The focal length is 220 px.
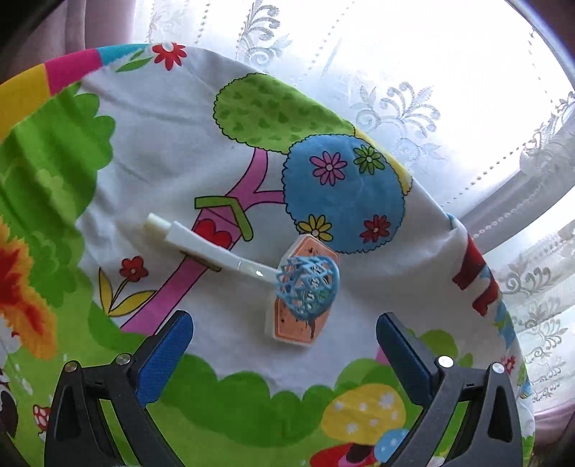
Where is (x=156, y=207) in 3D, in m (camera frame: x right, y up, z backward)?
(-0.073, 0.024, -0.112)

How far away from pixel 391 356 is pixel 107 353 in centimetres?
15.2

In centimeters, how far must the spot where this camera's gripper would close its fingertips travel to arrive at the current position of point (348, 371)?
6.9

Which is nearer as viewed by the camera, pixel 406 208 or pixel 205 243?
pixel 205 243

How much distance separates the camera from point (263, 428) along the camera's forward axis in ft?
0.323

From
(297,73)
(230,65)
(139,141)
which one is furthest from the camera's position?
(297,73)

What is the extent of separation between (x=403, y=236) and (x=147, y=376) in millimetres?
167

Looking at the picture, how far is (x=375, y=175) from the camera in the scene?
0.433ft

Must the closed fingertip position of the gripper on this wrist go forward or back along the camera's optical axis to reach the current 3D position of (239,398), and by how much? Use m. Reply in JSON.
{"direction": "back", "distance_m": 0.026}

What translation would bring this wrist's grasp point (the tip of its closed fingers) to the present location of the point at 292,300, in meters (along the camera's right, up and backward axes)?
(0.006, 0.007, 0.015)

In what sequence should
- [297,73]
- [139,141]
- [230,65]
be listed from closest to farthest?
[139,141] → [230,65] → [297,73]

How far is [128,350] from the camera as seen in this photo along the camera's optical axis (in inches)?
3.69

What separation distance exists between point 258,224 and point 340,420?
5.55 inches

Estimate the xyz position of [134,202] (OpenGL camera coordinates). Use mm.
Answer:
(-85, 26, -105)

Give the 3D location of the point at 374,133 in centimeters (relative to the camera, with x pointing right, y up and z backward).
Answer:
(9.1, 11.3, -18.5)

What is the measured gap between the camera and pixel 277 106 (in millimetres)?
135

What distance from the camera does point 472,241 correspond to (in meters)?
0.139

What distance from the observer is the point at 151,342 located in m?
0.075

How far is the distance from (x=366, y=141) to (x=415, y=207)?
5.9 centimetres

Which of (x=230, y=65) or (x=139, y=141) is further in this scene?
(x=230, y=65)

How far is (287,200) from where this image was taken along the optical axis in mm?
129

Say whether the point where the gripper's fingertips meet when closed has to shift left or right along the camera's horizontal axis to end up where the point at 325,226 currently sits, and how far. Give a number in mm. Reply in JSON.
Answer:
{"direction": "right", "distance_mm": 26}

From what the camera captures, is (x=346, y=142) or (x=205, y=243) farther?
(x=346, y=142)

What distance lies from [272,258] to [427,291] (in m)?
0.126

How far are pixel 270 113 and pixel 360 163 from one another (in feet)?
0.235

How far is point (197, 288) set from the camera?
0.379 feet

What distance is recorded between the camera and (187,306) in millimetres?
115
